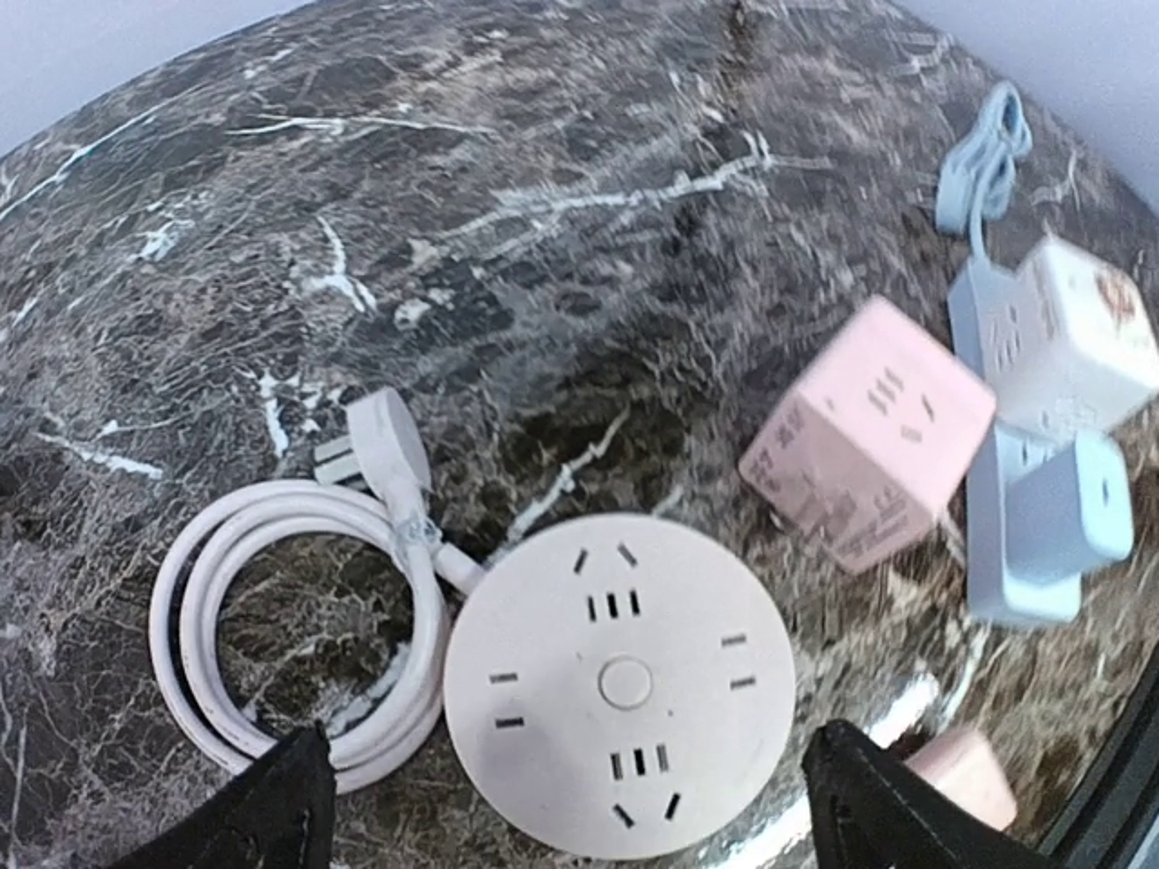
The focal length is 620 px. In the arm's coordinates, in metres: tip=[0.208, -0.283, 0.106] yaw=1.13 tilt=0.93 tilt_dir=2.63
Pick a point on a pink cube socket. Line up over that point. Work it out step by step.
Pink cube socket: pixel (862, 453)
Where the gripper would land: (556, 760)
Offset right in the picture ≈ 0.086 m
Offset up in the picture ≈ 0.077 m
Picture right, in the arm's axes = (cos(yaw), sin(yaw)) = (cos(1.13), sin(1.13)) = (0.427, 0.904)
Picture up, in the arm's axes = (-sin(yaw), cos(yaw)) = (-0.904, 0.427)
Move = offset right × picture right + offset up × picture up = 0.086 × (0.427, 0.904) + 0.077 × (-0.904, 0.427) = (-0.033, 0.111) m
New position = tip + move = (0.208, -0.283) + (-0.033, 0.111) = (0.175, -0.172) m
Distance to move = √((-0.033)² + 0.111²) = 0.116 m
Lined up to begin with (within 0.02 m)? 0.116 ≥ 0.02, so no
